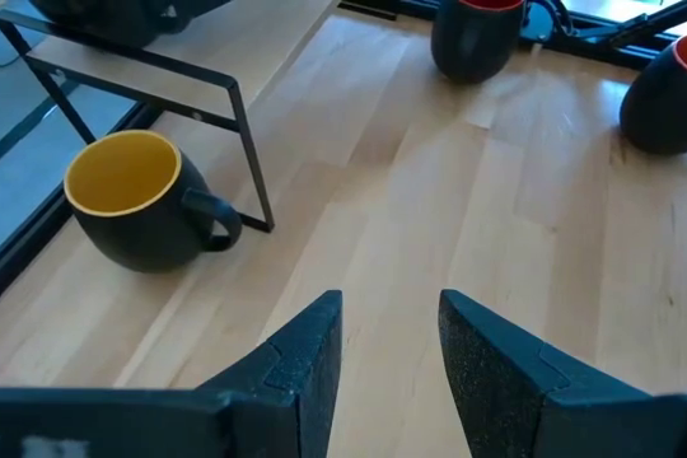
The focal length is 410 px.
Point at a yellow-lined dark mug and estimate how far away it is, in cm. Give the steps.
Location: (148, 210)
Endpoints: (90, 145), (192, 257)
Span in the image = sqrt((192 - 90)^2 + (257 - 145)^2) = 151 px
Actual span: about 12.1 cm
Distance = focal length * actual span / span in the image = 410 * 12.1 / 151 = 32.9 cm
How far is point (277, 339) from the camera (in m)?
0.076
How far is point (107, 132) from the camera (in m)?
0.456
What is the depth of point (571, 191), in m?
0.453
